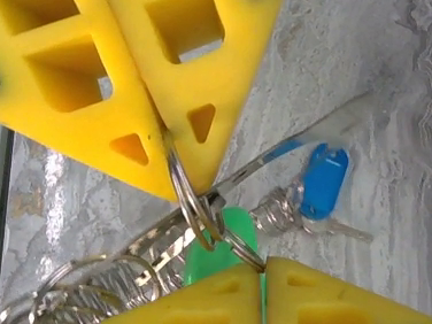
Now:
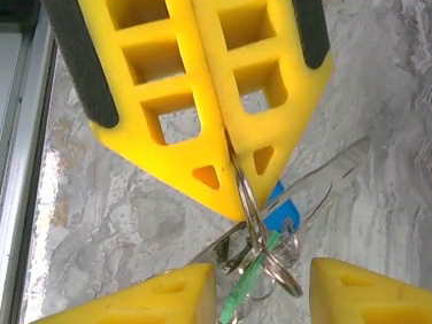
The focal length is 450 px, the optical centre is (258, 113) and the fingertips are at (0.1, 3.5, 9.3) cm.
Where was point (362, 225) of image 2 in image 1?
[363, 197]
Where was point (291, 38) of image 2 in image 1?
out of view
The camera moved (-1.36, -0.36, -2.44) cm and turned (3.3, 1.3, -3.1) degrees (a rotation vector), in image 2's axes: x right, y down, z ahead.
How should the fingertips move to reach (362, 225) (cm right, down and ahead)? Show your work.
In image 1: (363, 197)
Lens distortion: small
With the camera's turn undone = (363, 197) rotated by (-3.3, -1.3, 3.1) degrees = (348, 229)
Shift in x = 348 - 362 = -14 px
Pixels from centre = 348 - 258 = 90 px
Depth = (focal length · move right - pixels from centre · move ahead) / shift = (450 · (-1.36) - 90 · (-2.44)) / (-14) = (-612 - (-219.6)) / (-14) = -392.4 / (-14) = 28.0 cm
Right of the camera = (x - centre x) · depth / focal length = (362 - 258) · 28.0 / 450 = 6.5 cm
Down from the camera = (y - centre y) · depth / focal length = (225 - 113) · 28.0 / 450 = 7.0 cm
From the fingertips = (right, down, depth) - fingertips = (6.5, 7.0, 28.0) - (0.1, 3.5, 9.3) = (6.4, 3.5, 18.7) cm
If I closed now, would that point be between the fingertips? no
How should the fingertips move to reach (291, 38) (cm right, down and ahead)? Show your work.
In image 1: out of view, so can't triangulate
Depth ≈ 9.2 cm
Right of the camera = (x - centre x) · depth / focal length = (291 - 258) · 9.2 / 450 = 0.7 cm
Down from the camera = (y - centre y) · depth / focal length = (38 - 113) · 9.2 / 450 = -1.5 cm
From the fingertips = (right, down, depth) - fingertips = (0.7, -1.5, 9.2) - (0.1, 3.5, 9.3) = (0.6, -5.0, -0.1) cm
If I closed now, would that point be between the fingertips? no
